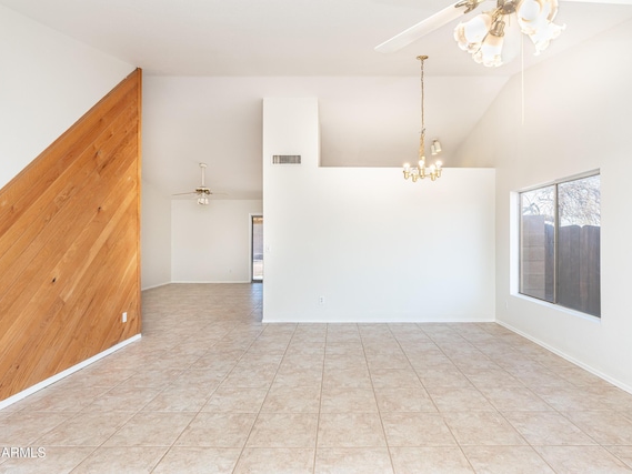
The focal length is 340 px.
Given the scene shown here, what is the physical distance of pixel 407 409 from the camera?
2.78 meters

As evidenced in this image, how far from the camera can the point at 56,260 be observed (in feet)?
11.2

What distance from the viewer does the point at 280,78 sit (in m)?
5.13

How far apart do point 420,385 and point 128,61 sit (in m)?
5.14

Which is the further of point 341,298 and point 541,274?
point 341,298

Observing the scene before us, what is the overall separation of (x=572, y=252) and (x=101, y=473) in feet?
15.8

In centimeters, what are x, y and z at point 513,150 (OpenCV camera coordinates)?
(290, -127, 495)

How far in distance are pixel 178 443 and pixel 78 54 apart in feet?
13.3

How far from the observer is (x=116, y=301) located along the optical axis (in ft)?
14.0

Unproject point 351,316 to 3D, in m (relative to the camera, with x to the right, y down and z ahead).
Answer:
(0.59, 1.31, 5.62)

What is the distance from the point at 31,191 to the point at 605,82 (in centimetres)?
553

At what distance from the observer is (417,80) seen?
518cm

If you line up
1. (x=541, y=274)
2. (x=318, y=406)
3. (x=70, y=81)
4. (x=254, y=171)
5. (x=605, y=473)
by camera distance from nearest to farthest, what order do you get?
1. (x=605, y=473)
2. (x=318, y=406)
3. (x=70, y=81)
4. (x=541, y=274)
5. (x=254, y=171)

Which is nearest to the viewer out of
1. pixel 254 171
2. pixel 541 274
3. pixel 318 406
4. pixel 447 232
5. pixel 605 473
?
pixel 605 473

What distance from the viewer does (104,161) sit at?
4.05 meters

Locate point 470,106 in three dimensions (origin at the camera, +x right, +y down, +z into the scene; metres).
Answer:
(2.56, -2.17, 5.62)

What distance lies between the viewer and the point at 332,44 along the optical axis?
13.0 feet

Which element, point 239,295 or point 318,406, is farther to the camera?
point 239,295

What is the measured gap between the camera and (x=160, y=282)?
10.3 m

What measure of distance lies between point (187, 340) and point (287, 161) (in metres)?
3.08

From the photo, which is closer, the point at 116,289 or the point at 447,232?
the point at 116,289

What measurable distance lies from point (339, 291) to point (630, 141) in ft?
13.0

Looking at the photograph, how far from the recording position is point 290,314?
5634 millimetres
